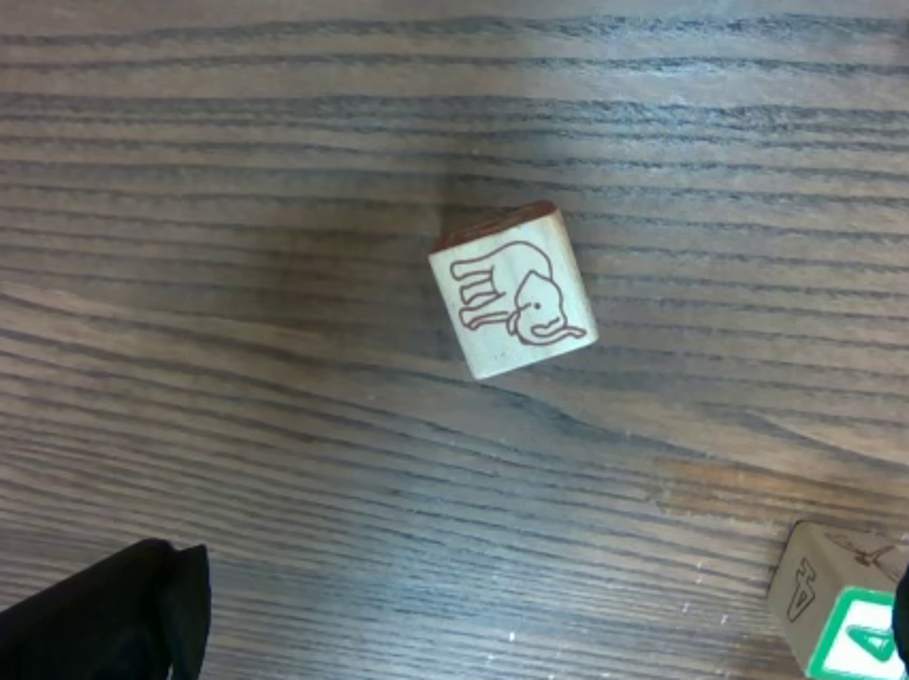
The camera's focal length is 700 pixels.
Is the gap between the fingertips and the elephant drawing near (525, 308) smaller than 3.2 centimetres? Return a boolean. False
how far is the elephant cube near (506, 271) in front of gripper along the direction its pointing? ~6.9 centimetres.
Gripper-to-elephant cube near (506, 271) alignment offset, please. Left by 0.3 centimetres; up by 2.0 centimetres.
